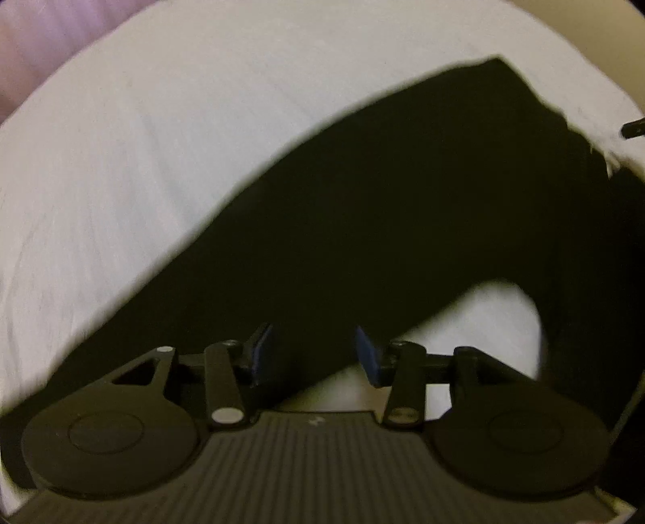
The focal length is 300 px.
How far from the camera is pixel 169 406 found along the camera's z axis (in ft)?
0.201

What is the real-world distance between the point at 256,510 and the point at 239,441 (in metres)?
0.019

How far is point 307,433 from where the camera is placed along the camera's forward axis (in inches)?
2.28

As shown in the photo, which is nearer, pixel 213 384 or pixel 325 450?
pixel 325 450

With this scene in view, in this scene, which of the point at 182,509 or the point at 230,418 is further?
the point at 230,418

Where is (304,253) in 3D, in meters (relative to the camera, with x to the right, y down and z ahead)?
(-0.010, -0.012, 0.196)

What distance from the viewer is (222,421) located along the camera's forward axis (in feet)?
0.195

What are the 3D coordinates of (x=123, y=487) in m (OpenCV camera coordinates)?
(-0.035, 0.039, 0.034)

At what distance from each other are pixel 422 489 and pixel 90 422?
7.3 centimetres

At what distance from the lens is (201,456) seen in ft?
0.158

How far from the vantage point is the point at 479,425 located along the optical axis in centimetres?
5.4

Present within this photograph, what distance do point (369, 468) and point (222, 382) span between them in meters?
0.049

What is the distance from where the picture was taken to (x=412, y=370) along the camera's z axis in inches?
3.44

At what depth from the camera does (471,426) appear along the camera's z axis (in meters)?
0.054

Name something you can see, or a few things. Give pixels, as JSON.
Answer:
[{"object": "white striped bedspread", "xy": [141, 141]}, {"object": "black garment", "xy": [383, 210]}]

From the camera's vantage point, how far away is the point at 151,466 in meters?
0.041

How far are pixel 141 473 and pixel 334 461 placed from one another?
0.038 m
